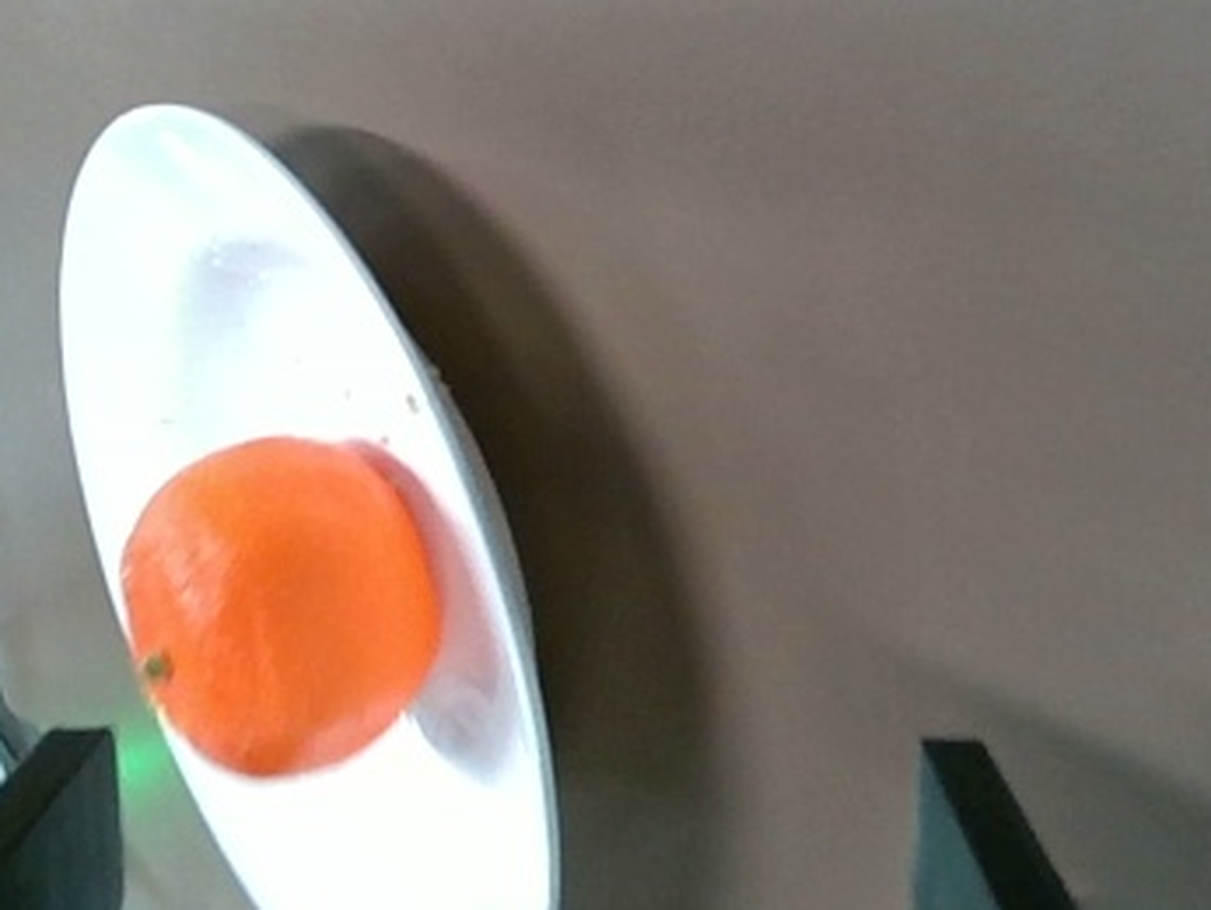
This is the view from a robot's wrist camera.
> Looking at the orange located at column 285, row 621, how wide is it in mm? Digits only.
62
